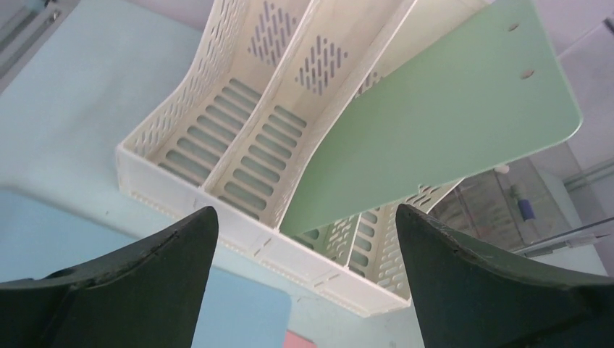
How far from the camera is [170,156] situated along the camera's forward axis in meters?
0.380

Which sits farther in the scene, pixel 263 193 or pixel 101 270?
pixel 263 193

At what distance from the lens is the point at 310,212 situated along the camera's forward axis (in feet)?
1.141

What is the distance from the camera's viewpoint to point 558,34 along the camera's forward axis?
49.0 cm

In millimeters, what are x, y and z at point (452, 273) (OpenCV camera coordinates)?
(42, 29, 91)

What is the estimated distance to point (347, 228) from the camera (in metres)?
0.363

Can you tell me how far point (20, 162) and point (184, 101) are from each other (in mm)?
172

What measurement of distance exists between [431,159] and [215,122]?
0.959ft

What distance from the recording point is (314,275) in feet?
1.118

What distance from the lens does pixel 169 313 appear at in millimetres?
99

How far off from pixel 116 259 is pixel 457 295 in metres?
0.096

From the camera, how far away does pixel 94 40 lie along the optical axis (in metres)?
0.419

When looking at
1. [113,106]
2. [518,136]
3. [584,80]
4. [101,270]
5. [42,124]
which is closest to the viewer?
[101,270]

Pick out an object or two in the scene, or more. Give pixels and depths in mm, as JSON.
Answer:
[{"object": "green clipboard", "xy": [434, 138], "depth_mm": 277}, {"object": "cream file rack", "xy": [240, 167], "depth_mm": 414}, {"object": "blue folder", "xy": [225, 312], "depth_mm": 324}]

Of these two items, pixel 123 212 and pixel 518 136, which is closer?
pixel 518 136

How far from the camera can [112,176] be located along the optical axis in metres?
0.344

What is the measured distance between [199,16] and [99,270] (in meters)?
0.523

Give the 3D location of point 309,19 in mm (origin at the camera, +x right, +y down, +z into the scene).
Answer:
(1, -176, 351)
